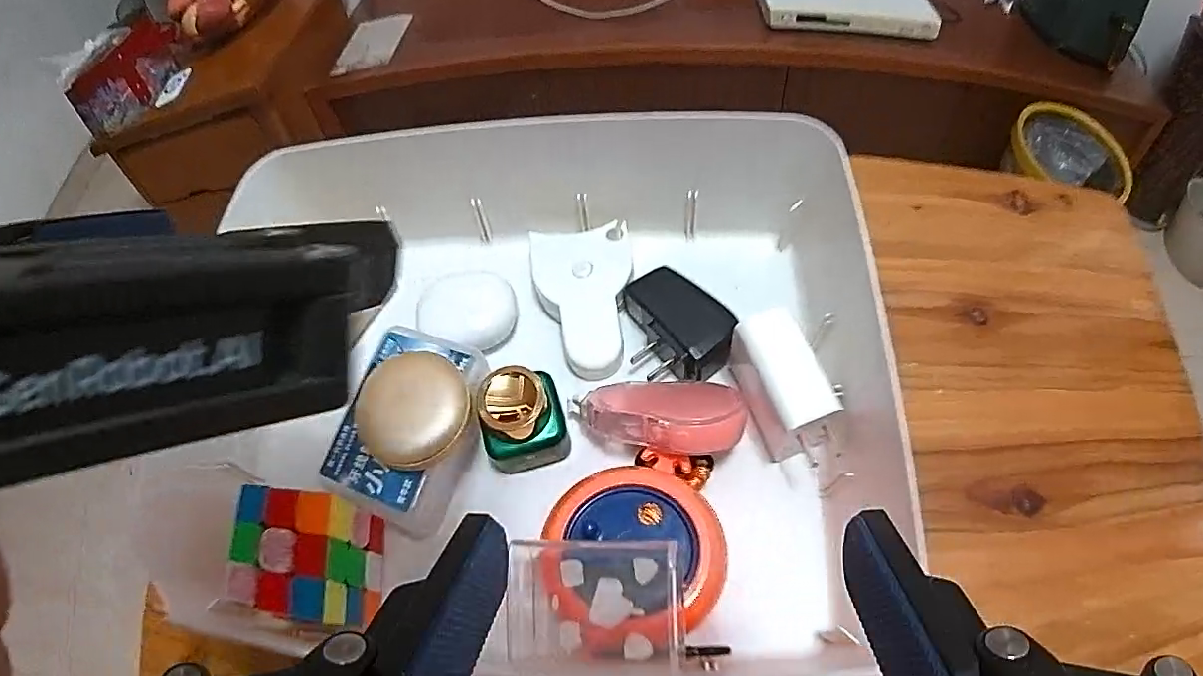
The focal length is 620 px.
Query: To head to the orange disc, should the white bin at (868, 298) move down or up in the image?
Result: down
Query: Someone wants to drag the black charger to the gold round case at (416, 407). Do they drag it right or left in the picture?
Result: left
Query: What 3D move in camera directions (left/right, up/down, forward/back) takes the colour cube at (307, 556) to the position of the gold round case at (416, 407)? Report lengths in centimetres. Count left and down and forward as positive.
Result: (-3.8, -5.8, +3.8)
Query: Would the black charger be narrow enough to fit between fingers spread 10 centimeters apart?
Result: yep
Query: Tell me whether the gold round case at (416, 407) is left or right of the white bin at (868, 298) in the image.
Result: left
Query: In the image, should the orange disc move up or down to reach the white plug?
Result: up
